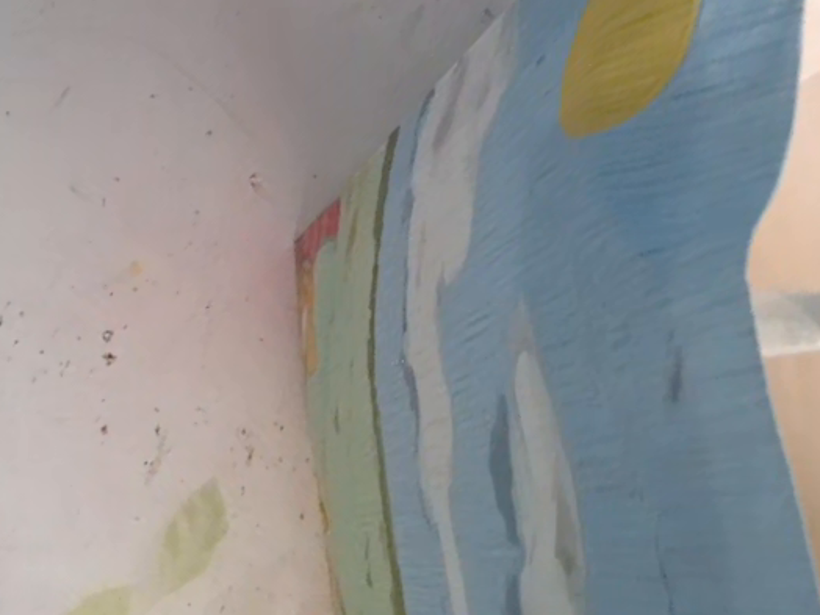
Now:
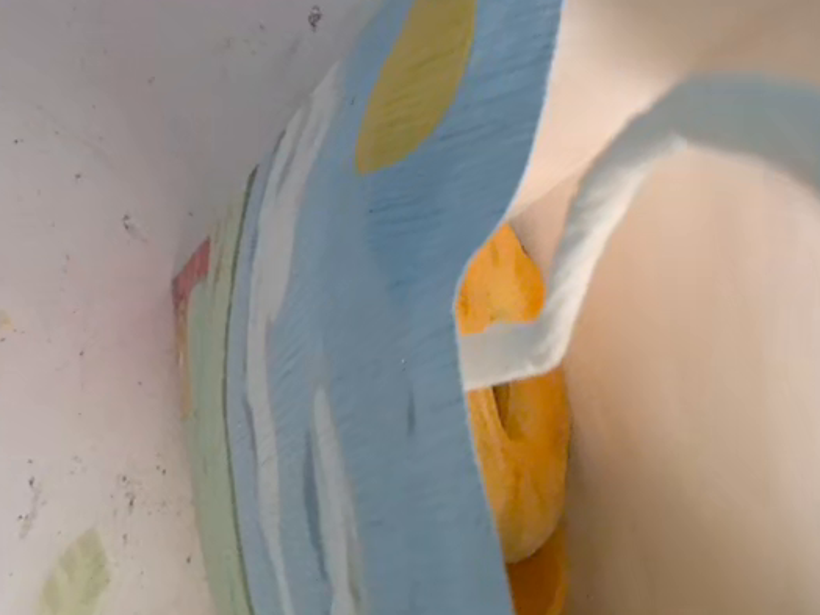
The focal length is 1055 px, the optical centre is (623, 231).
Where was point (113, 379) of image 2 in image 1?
[237, 333]
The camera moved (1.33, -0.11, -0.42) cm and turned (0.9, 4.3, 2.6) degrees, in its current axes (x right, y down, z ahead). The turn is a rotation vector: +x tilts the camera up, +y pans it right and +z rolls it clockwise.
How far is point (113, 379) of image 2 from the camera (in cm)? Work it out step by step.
Same point in image 1: (237, 333)
Lens distortion: small, but non-square pixels can throw off triangulation
Depth ~ 33.2 cm
